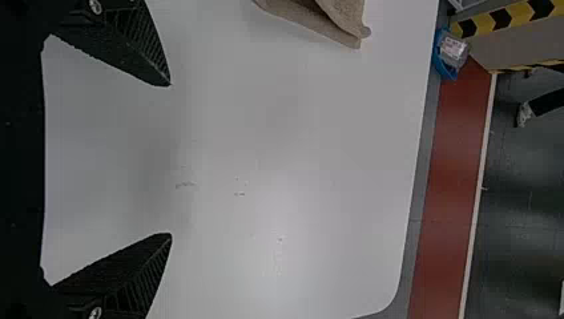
Give a pixel on the towel, and its distance along the optical axis in mm. Answer in JSON.

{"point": [319, 20], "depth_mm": 277}

